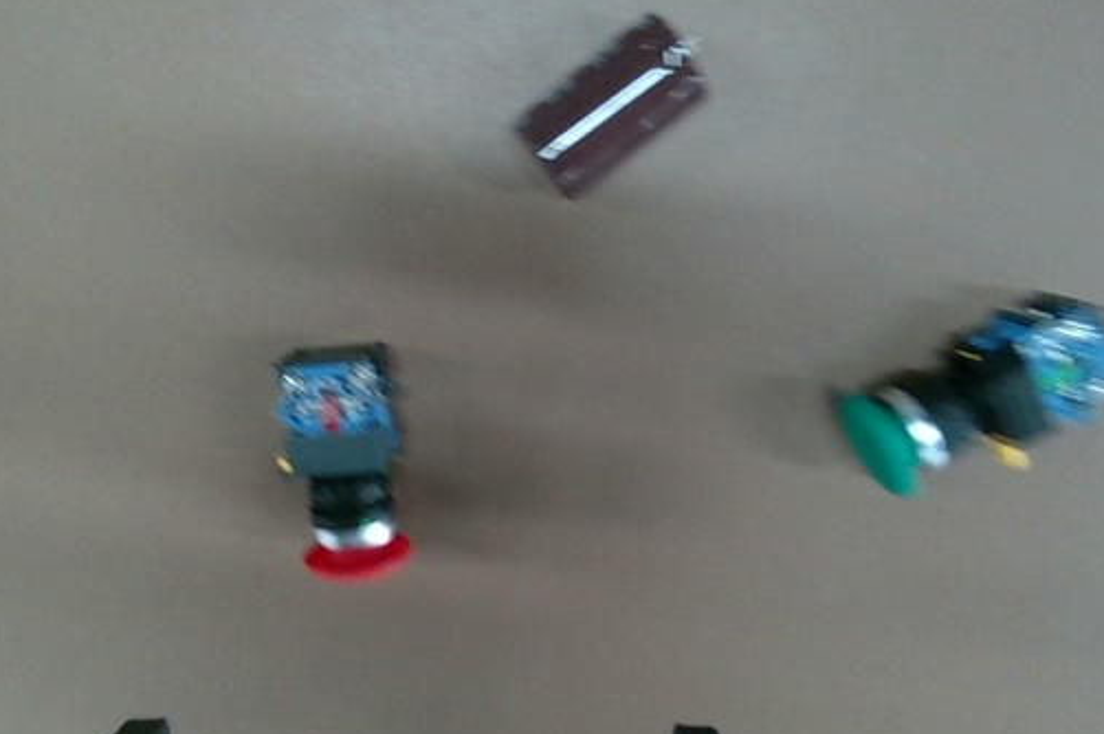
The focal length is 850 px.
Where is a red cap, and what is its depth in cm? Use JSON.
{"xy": [335, 563], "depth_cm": 29.5}
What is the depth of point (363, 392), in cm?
27.8
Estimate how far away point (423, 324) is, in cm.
29.5
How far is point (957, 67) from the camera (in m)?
0.26
